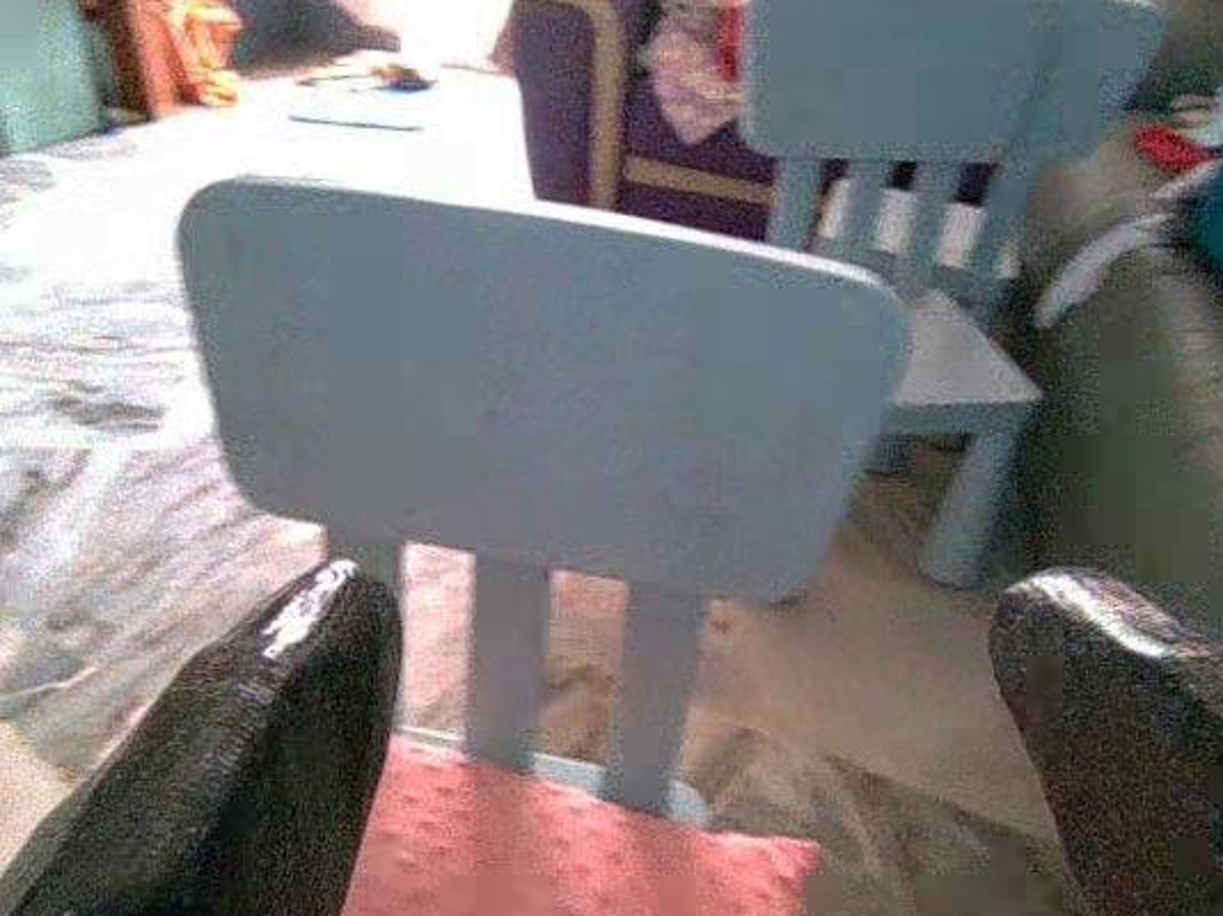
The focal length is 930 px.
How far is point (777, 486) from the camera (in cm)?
48.4
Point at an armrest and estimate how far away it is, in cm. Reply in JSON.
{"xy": [1201, 784], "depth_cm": 7.0}
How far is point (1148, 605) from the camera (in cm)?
8.5
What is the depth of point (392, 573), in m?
0.556
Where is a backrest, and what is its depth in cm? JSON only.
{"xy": [539, 390], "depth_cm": 47.7}
